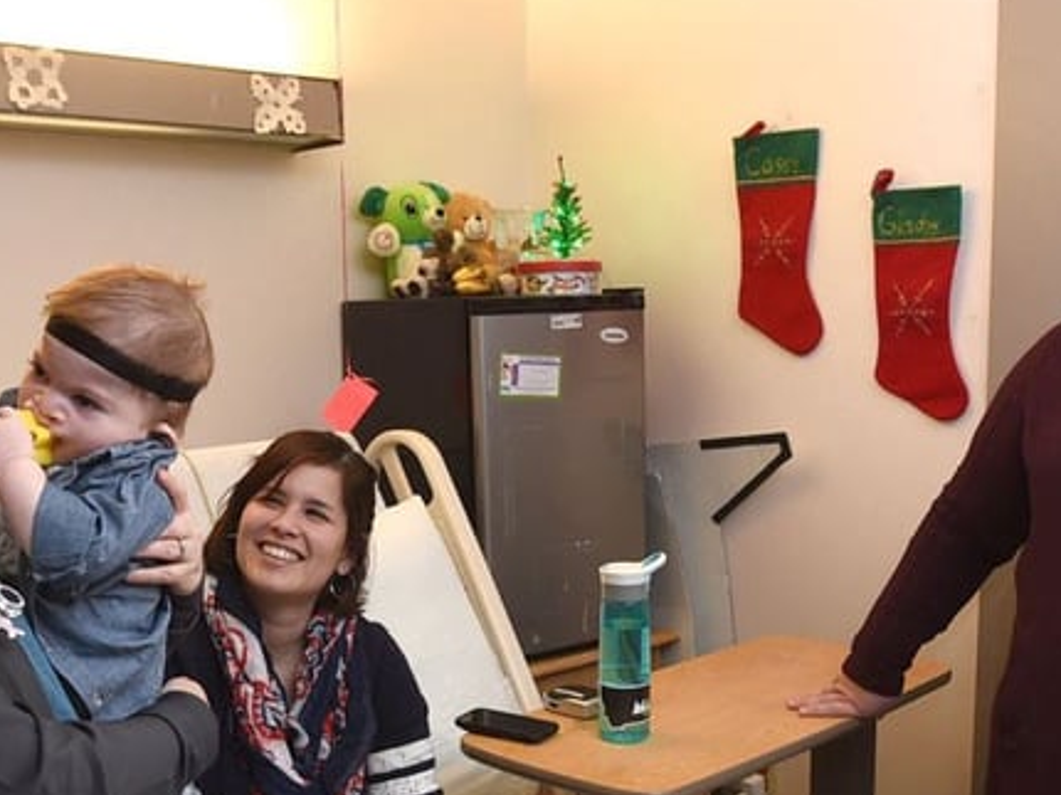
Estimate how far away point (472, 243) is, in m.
3.229
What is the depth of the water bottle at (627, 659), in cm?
199.1
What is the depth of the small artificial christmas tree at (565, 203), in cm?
319.1
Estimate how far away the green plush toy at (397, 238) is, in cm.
328.3
